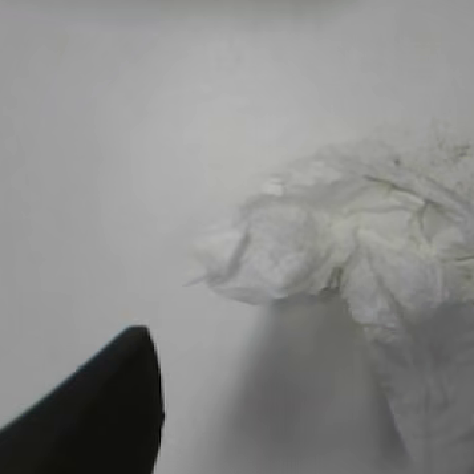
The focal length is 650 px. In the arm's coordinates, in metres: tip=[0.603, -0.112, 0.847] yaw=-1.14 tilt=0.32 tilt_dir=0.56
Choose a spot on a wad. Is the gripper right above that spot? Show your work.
Wad: pixel (371, 240)
Where the gripper would land: (332, 301)
Error right in the image ~ 0.010 m
Error up in the image ~ 0.020 m
Image right, in the arm's axes = (cos(yaw), sin(yaw)) = (cos(-1.14), sin(-1.14)) = (0.418, -0.909)
Image up, in the arm's axes = (-sin(yaw), cos(yaw)) = (0.909, 0.418)
Move = error right * image right + error up * image up = 0.010 * (0.418, -0.909) + 0.020 * (0.909, 0.418) = (0.022, -0.001) m
Target = tip + move = (0.603, -0.112) + (0.022, -0.001) = (0.625, -0.113) m
Length of the move = sqrt(0.022**2 + (-0.001)**2) = 0.022 m
Lined up (within 0.02 m)? 0.022 >= 0.02, so no
